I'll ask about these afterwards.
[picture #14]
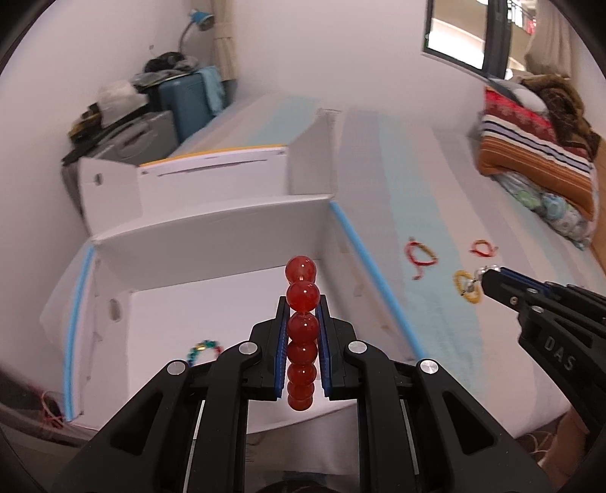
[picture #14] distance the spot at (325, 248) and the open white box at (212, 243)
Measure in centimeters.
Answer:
16.4 cm
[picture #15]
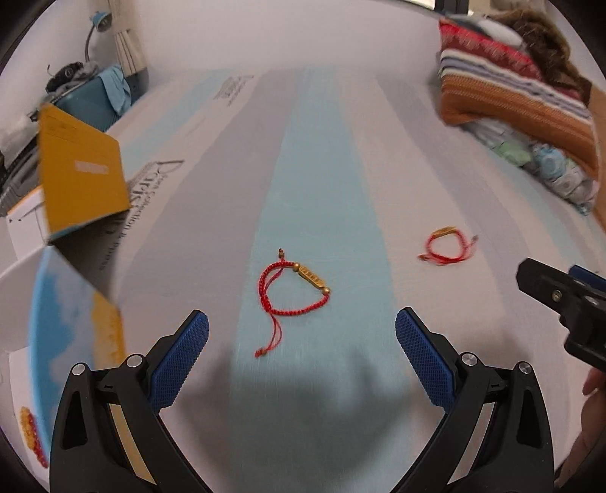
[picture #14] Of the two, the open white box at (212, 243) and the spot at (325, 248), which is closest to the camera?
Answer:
the open white box at (212, 243)
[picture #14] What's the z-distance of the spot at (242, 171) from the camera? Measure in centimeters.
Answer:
47.1 cm
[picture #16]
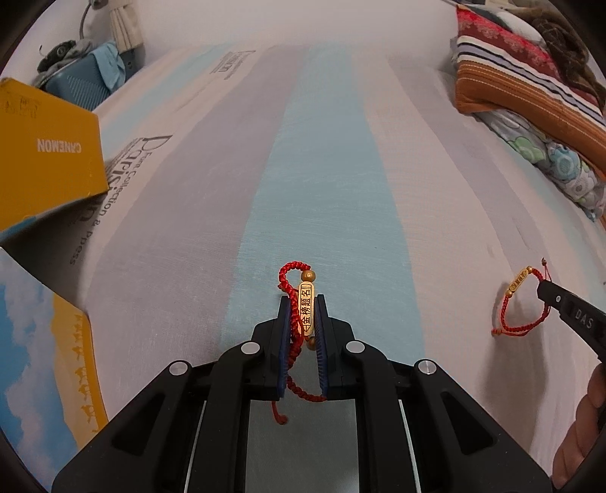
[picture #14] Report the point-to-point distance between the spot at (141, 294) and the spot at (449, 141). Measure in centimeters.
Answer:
129.1 cm
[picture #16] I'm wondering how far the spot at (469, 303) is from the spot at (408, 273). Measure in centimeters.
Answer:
7.0 cm
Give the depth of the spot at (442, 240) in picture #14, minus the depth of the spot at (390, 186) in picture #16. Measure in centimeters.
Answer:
18.7 cm
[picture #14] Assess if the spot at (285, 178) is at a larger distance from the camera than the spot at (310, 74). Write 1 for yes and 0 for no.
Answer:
0
